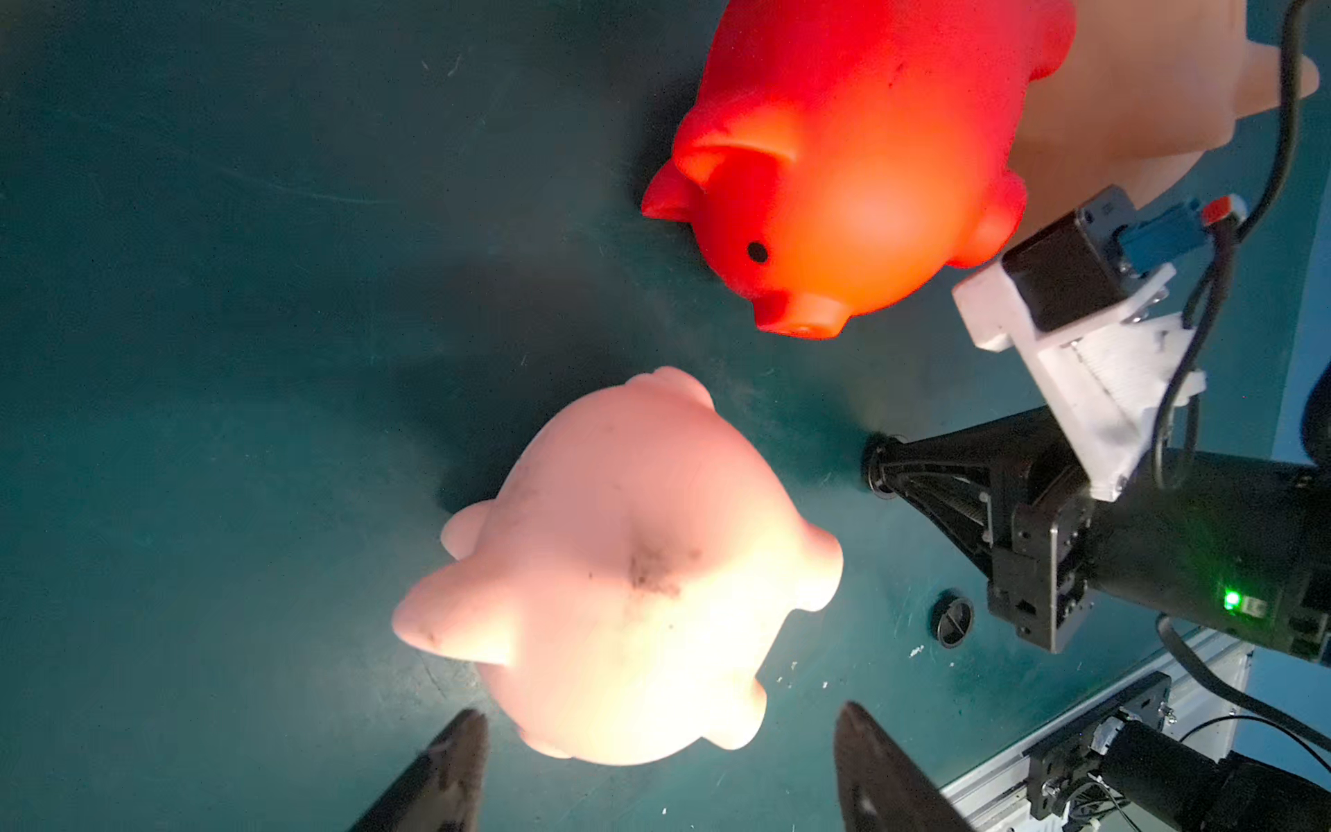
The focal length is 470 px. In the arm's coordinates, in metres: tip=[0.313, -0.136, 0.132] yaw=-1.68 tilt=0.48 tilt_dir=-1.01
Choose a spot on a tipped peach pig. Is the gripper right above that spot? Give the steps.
Tipped peach pig: at (633, 576)
Where the gripper would land: (634, 647)
Offset right in the image ≈ 0.000 m
Offset up in the image ≈ 0.016 m
Image right, in the arm's axes = (cos(yaw), sin(yaw)) = (cos(-1.68), sin(-1.68)) = (-0.109, -0.994)
Image up, in the arm's axes = (-sin(yaw), cos(yaw)) = (0.994, -0.109)
Move = offset right × image right + offset up × image up = 0.000 × (-0.109, -0.994) + 0.016 × (0.994, -0.109) = (0.016, -0.002) m
Goal = tip + move = (0.313, -0.136) + (0.016, -0.002) = (0.329, -0.138) m
Length of the move = √(0.016² + (-0.002)²) = 0.016 m
Lined up (within 0.02 m)? 0.016 < 0.02, so yes
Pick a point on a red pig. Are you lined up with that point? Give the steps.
Red pig: at (850, 165)
Where the gripper would land: (634, 647)
Offset right in the image ≈ 0.067 m
Offset up in the image ≈ 0.110 m
Image right, in the arm's axes = (cos(yaw), sin(yaw)) = (cos(-1.68), sin(-1.68)) = (-0.109, -0.994)
Image up, in the arm's axes = (-sin(yaw), cos(yaw)) = (0.994, -0.109)
Move = offset right × image right + offset up × image up = 0.067 × (-0.109, -0.994) + 0.110 × (0.994, -0.109) = (0.102, -0.079) m
Goal = tip + move = (0.313, -0.136) + (0.102, -0.079) = (0.415, -0.215) m
Length of the move = √(0.102² + (-0.079)²) = 0.129 m
Lined up (within 0.02 m)? 0.129 ≥ 0.02, so no
